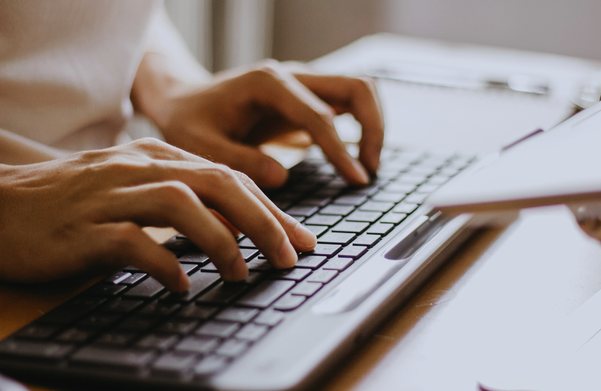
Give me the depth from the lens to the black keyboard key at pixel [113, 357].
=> Approximately 32.1 cm.
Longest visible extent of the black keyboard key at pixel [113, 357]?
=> Approximately 3.0 cm.
